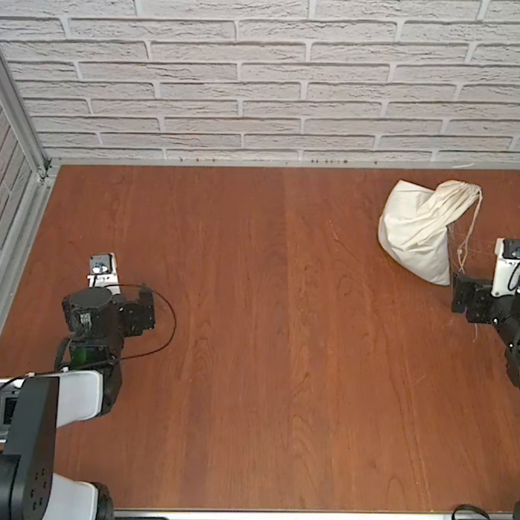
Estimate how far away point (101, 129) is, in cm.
120.2
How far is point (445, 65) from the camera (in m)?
1.070
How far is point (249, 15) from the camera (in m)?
0.988
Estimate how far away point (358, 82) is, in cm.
110.5
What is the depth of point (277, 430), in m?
0.860
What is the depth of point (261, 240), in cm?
109.9
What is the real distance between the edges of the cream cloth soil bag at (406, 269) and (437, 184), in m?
0.163
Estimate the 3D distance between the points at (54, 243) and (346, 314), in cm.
59.7
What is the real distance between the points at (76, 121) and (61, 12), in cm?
26.3
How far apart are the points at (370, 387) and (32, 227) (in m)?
0.757
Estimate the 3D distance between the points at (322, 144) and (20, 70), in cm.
64.9
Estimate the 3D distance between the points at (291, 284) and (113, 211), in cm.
41.3
